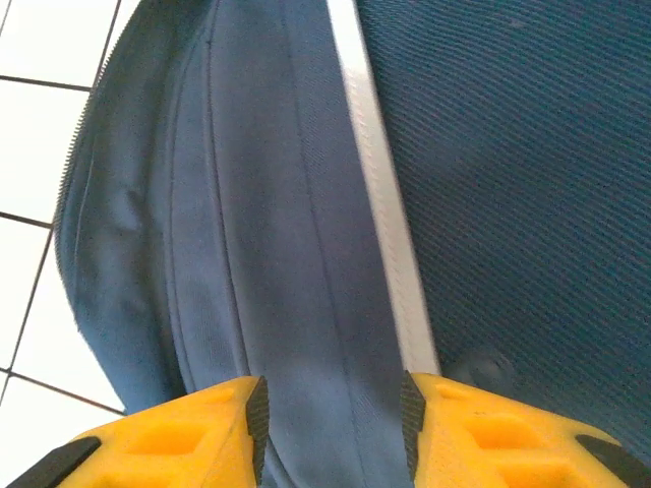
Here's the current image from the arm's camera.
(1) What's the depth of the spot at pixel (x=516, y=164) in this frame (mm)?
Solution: 123 millimetres.
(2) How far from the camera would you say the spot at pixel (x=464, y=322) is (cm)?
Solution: 11.8 centimetres.
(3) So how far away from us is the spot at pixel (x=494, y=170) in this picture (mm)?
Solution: 124 millimetres.
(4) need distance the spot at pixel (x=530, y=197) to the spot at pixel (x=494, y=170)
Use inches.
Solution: 0.5 inches.
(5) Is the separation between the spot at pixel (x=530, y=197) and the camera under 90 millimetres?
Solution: No.
